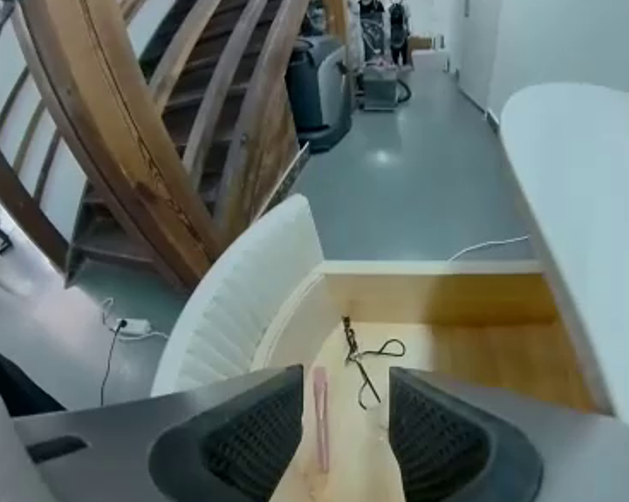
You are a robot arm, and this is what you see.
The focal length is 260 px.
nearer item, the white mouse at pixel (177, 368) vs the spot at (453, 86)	not in this picture
open drawer in frame	yes
